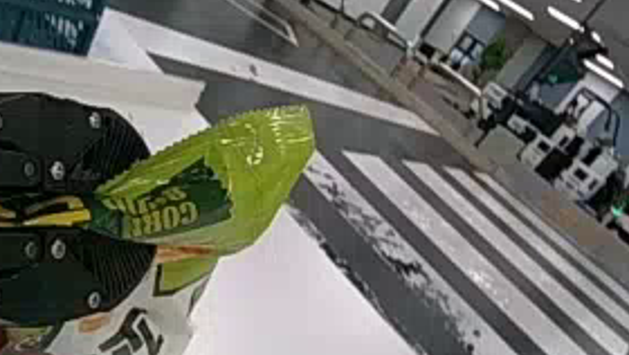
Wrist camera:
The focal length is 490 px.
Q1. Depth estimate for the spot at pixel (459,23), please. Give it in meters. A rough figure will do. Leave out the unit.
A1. 12.9

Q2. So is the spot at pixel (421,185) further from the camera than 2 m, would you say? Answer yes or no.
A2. Yes

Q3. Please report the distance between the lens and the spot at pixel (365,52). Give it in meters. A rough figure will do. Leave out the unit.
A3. 7.6

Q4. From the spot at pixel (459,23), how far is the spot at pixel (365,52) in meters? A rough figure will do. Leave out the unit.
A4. 6.5

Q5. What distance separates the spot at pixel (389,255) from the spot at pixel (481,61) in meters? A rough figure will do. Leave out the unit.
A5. 11.6

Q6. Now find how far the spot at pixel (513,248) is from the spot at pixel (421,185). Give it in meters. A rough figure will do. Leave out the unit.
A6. 0.9

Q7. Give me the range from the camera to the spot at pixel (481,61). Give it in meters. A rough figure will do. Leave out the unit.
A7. 13.0

